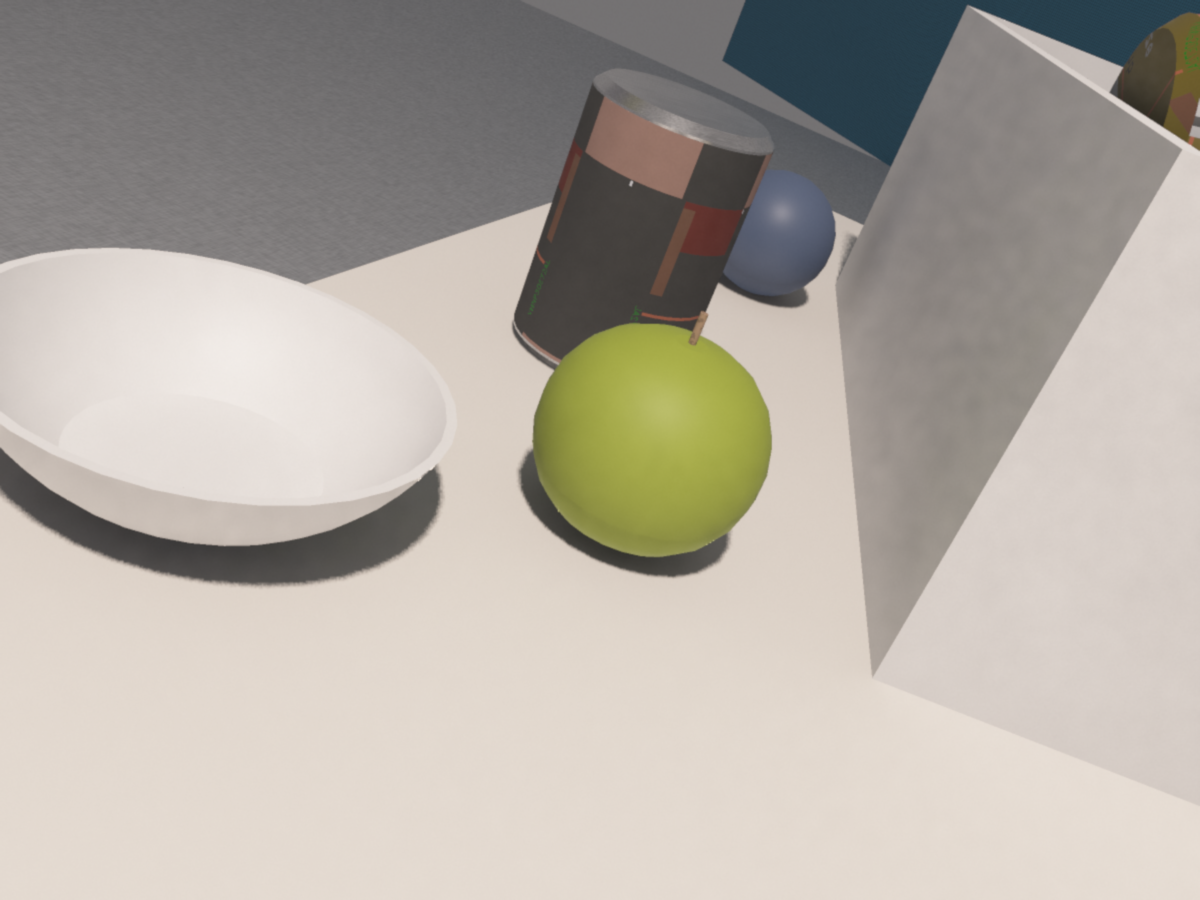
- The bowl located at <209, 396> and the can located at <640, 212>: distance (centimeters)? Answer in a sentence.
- The distance is about 16.9 cm.
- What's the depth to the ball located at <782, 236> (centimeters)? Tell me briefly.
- About 60.2 cm from the camera.
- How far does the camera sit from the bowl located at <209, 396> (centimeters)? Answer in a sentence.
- It's 35.7 cm away.
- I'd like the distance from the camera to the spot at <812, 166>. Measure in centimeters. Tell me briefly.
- 428.2 cm from the camera.
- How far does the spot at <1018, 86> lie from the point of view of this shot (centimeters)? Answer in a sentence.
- The spot at <1018, 86> sits about 46.0 cm away.
